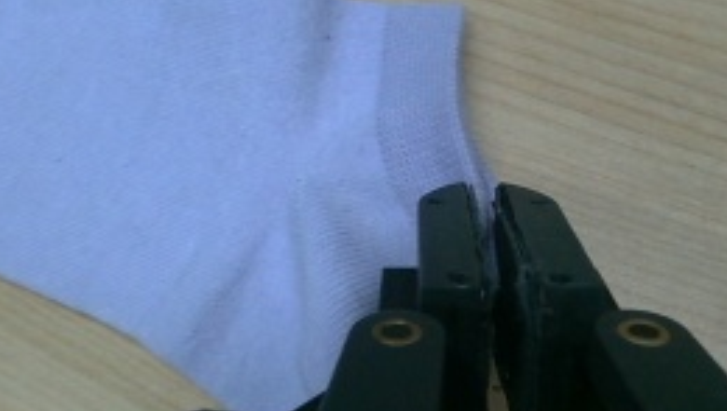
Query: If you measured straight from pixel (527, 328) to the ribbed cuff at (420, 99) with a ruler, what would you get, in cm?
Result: 5.6 cm
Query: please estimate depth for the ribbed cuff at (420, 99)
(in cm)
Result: 11.6 cm
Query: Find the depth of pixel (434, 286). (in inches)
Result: 3.0 in
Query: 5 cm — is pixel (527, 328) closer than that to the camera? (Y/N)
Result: N
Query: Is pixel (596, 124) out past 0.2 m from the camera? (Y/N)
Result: N
